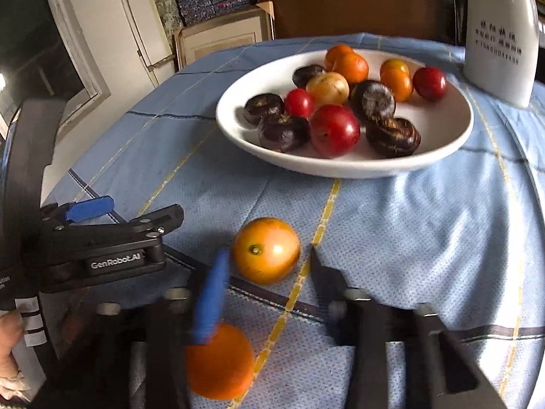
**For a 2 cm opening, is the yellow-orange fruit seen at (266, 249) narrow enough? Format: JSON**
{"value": false}

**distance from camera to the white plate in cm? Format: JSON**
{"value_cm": 11.5}

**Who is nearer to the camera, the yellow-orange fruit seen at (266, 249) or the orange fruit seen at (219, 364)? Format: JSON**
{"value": "orange fruit"}

